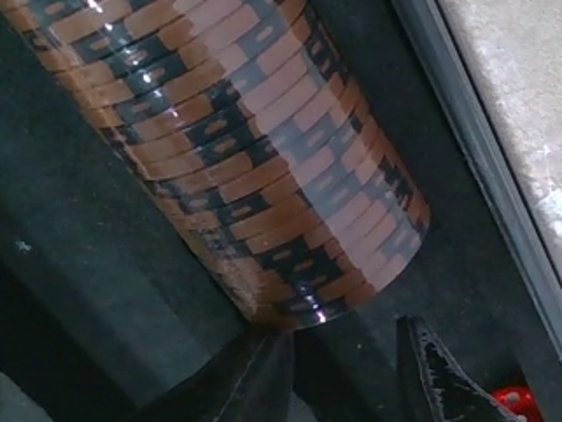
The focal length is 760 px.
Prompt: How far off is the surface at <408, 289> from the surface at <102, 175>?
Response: Close to 2.7 in.

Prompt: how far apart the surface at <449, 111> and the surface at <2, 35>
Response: About 3.2 in apart.

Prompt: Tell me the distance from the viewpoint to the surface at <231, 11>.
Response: Estimated at 4.1 in.

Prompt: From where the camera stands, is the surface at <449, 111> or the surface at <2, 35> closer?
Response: It looks like the surface at <449, 111> is nearer.

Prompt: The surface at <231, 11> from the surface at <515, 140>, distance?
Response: About 4.0 in, straight-line.

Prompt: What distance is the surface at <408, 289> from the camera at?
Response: It's roughly 6.6 in from the lens.

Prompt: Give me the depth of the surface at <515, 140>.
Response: Its depth is about 7.1 in.

